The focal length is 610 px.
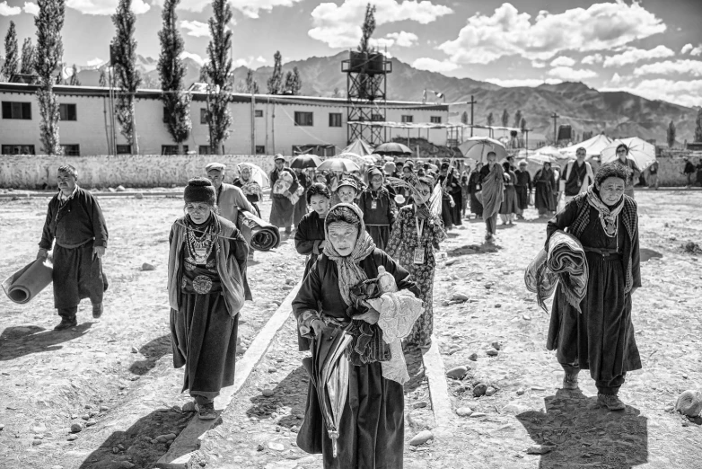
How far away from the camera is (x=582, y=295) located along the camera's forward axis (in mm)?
4352

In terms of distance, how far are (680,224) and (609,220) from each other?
1262 centimetres

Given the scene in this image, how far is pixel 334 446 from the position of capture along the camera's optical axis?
318 centimetres

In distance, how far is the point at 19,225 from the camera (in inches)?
578

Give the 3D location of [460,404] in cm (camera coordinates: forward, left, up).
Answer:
(505, -90, -140)

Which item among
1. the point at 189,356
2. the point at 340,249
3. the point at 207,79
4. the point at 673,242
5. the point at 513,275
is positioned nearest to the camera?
the point at 340,249

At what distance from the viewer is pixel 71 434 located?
14.5 feet

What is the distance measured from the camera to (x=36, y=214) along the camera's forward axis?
662 inches

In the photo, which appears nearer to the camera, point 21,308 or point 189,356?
point 189,356

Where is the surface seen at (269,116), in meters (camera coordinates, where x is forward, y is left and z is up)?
(35.12, 4.67, 6.78)

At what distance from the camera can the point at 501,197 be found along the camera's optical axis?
1173 cm

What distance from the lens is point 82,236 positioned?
6562 mm

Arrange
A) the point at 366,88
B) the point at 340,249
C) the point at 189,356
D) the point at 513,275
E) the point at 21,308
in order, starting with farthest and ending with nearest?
the point at 366,88 → the point at 513,275 → the point at 21,308 → the point at 189,356 → the point at 340,249

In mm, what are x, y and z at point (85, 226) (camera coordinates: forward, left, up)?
(6559, 2845, 82)

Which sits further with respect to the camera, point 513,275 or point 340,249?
point 513,275

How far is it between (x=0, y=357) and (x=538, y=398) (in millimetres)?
4855

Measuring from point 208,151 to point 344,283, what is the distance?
32467 mm

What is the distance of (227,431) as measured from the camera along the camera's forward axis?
14.5 ft

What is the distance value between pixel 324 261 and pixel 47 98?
96.9 ft

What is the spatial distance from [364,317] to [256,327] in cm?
415

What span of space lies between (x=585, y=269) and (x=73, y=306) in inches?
206

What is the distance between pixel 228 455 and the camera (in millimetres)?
4129

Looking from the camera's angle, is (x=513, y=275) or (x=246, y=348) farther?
(x=513, y=275)
